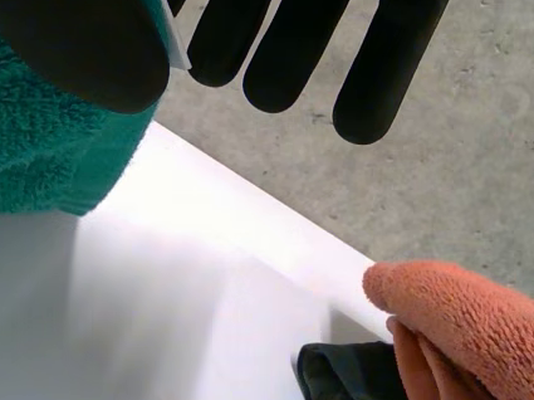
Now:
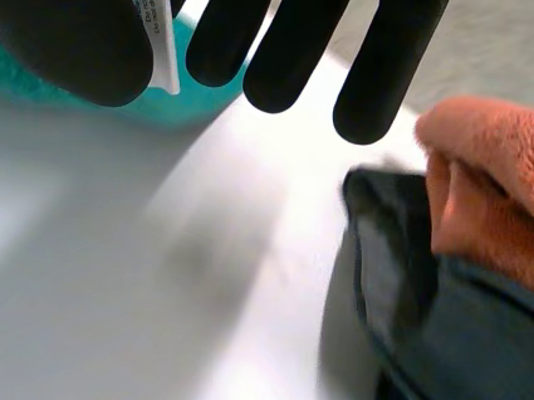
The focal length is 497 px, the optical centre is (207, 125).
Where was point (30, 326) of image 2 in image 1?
out of view
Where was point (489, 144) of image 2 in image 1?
[488, 361]
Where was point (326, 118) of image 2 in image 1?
[266, 270]
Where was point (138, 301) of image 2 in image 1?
out of view
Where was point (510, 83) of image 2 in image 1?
[435, 207]
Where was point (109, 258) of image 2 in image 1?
out of view
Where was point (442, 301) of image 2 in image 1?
out of view
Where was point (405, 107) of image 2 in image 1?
[337, 236]
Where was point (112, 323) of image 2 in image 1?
out of view
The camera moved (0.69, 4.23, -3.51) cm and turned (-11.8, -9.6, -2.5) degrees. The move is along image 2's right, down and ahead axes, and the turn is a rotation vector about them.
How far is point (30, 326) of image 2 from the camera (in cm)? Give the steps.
In image 1: out of view, so can't triangulate
Depth by eye ≈ 17.0 cm
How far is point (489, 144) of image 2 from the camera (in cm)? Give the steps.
In image 1: (488, 361)
Lens distortion: small
Corrected for the turn = (488, 361) rotated by (11.8, 9.6, 2.5) degrees = (572, 278)
Parallax in y = 278 - 144 = 134 px
Pixels from centre = 278 - 125 = 153 px
Depth = (focal length · move down - pixels from centre · move ahead) / parallax = (497 · 4.23 - 153 · (-3.51)) / 134 = (2102.31 - (-537.03)) / 134 = 2639.34 / 134 = 19.7 cm
